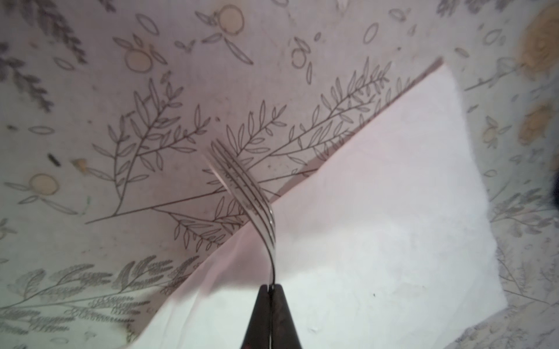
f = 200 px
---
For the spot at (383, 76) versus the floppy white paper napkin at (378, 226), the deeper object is the floppy white paper napkin at (378, 226).
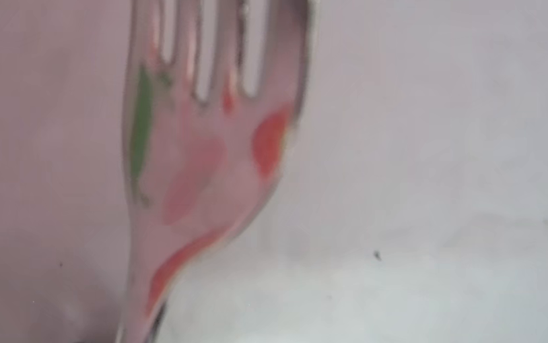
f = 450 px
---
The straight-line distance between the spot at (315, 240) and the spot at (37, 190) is 0.055 meters.
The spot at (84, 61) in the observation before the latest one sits 0.063 meters from the camera.
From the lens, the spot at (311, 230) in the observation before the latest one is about 0.100 meters away.
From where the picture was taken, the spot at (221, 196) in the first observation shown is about 0.087 meters away.
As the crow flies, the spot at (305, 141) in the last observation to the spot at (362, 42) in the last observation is 0.018 meters.
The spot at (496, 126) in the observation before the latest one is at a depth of 0.102 meters.
